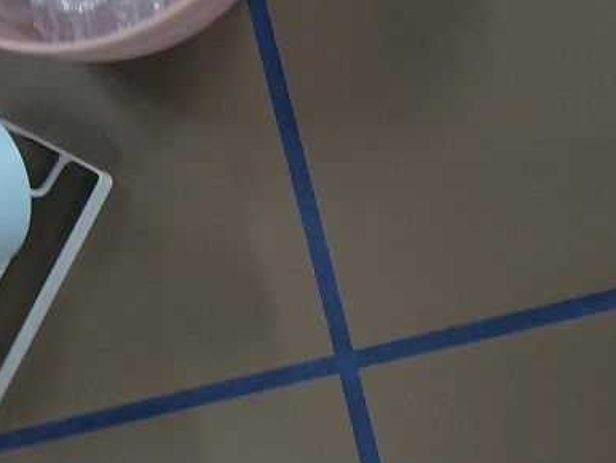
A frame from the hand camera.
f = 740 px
Input: Tell me how far it is between the surface at (x=161, y=291) and the surface at (x=527, y=43). I need it in meters.
Output: 0.222 metres
Input: The surface at (x=371, y=261) from the surface at (x=61, y=104), distance? I need it in meters.
Output: 0.184 metres
Input: distance the surface at (x=93, y=235) and the surface at (x=481, y=120)
I need it in meters.
Output: 0.207 metres
Input: Depth of the surface at (x=161, y=291) from the viewer? I need it in meters.
Output: 0.384 metres
Input: What's the z-distance of the surface at (x=527, y=43) from the camera? I need it in meters.
Output: 0.368 metres
Input: Say the depth of the surface at (x=481, y=120). I need it in meters.
Output: 0.368 metres
Input: How far does the surface at (x=93, y=235) lie from the point of view of this shot? I need it in meters.
Output: 0.392 metres
